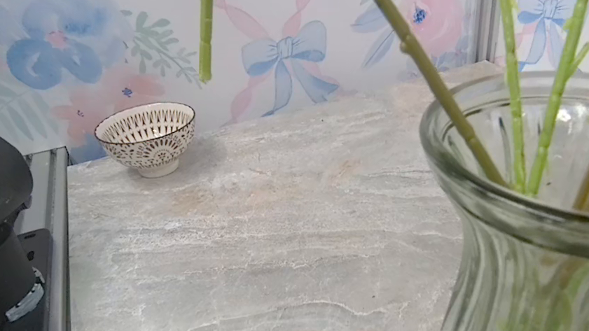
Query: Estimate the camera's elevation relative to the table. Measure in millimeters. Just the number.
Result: 278
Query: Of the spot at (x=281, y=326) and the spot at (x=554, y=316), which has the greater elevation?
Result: spot at (x=554, y=316)
